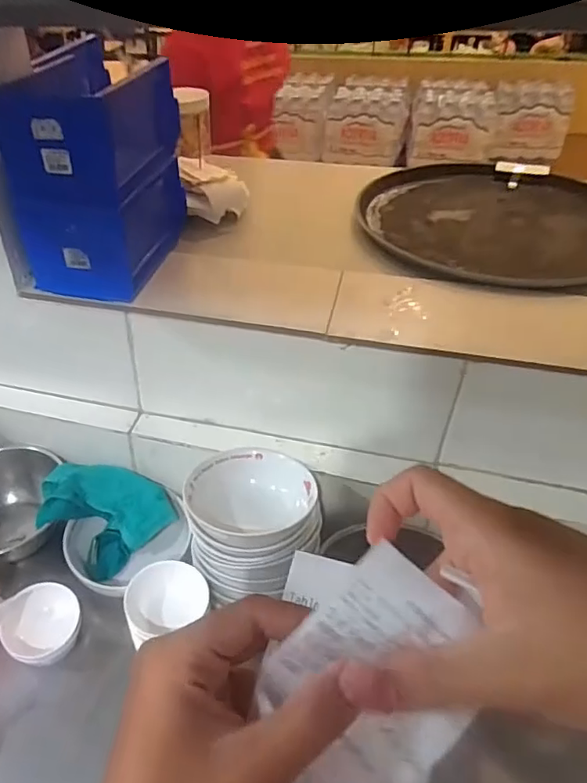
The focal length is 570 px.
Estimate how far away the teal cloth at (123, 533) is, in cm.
77.8
